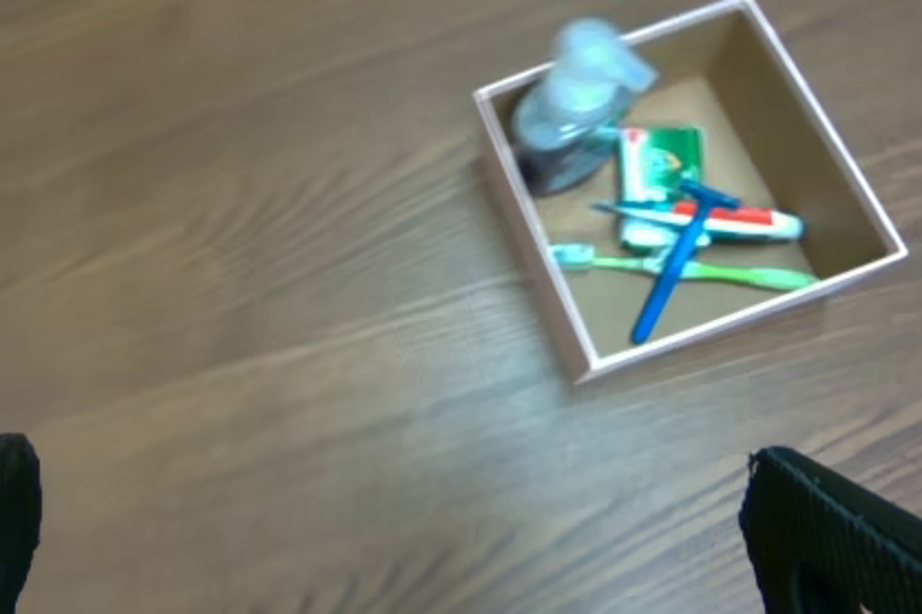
Q: Distance the end effector must still advance to draw even with the bottle located at (x=569, y=107) in inches?
A: 13.3in
Q: Give me the side offset to the bottle located at (x=569, y=107), measured from the fingertips. In inches, please.
A: 3.9in to the right
